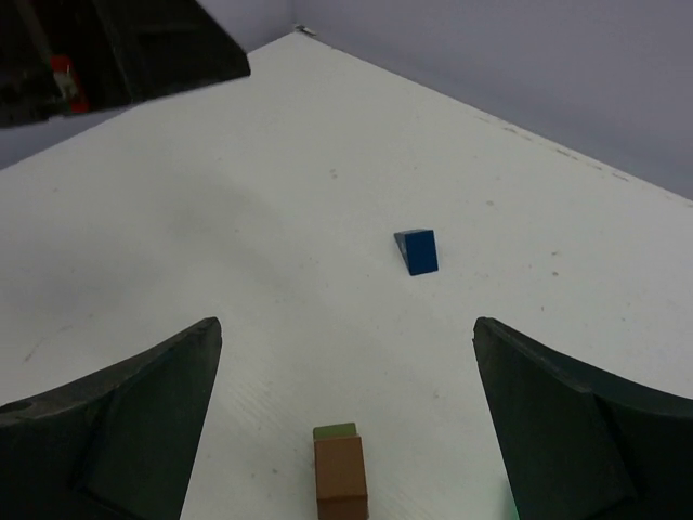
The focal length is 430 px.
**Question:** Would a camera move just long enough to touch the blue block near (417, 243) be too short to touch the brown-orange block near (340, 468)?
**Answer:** no

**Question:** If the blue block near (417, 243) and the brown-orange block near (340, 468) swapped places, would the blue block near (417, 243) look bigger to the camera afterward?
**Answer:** yes

